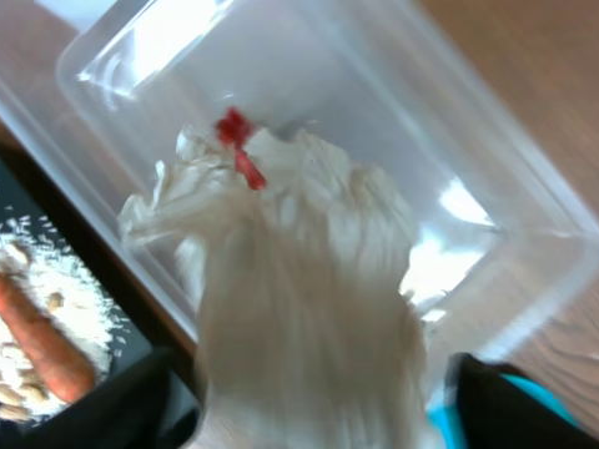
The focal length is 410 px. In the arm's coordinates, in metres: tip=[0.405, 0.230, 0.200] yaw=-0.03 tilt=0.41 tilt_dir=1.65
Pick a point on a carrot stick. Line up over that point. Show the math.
Carrot stick: pixel (61, 366)
Spot straight below the gripper: (326, 257)
Error right in the image ≈ -0.192 m
Error up in the image ≈ -0.080 m
Image right, in the arm's axes = (cos(yaw), sin(yaw)) = (cos(-0.03), sin(-0.03)) = (1.000, -0.030)
Image up, in the arm's axes = (-sin(yaw), cos(yaw)) = (0.030, 1.000)
Move = error right × image right + error up × image up = -0.192 × (1.000, -0.030) + (-0.080) × (0.030, 1.000) = (-0.194, -0.074) m
Goal = tip + move = (0.405, 0.230) + (-0.194, -0.074) = (0.211, 0.156) m
Distance to move = √((-0.194)² + (-0.074)²) = 0.208 m
Lined up before moving (within 0.02 m)? 0.208 ≥ 0.02, so no
